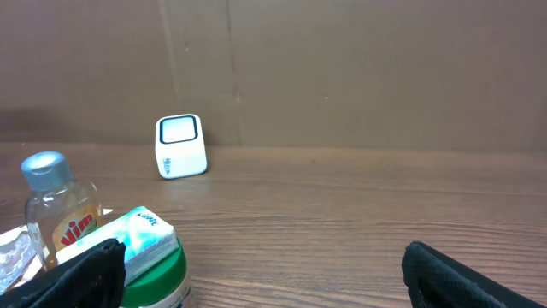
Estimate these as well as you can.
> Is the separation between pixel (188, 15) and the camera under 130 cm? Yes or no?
yes
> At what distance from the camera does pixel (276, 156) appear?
about 60.2 cm
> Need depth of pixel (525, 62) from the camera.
about 49.7 cm
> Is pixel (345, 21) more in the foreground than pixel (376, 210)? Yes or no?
no
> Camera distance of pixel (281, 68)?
about 57.5 cm
